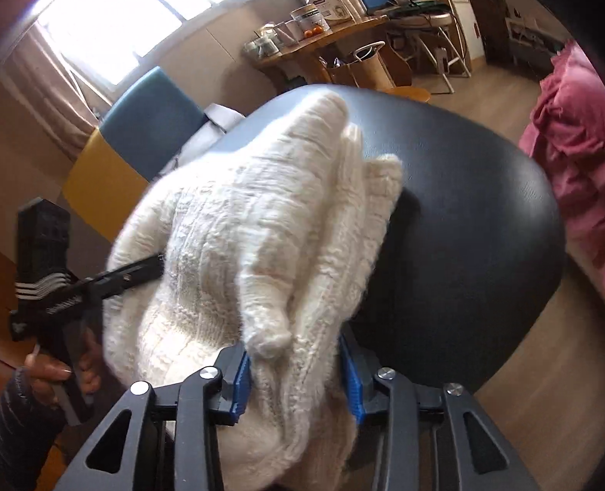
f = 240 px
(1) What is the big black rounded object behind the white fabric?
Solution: a chair seat
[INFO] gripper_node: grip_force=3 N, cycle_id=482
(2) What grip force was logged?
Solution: 3 N
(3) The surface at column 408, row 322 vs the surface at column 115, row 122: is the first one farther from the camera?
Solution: nope
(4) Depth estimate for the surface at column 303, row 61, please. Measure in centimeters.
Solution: 69.7
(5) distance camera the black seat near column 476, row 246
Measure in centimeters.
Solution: 11.9
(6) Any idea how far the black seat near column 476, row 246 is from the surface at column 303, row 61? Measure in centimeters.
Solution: 90.8
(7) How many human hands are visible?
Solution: one
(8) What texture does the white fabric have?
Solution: ribbed knit
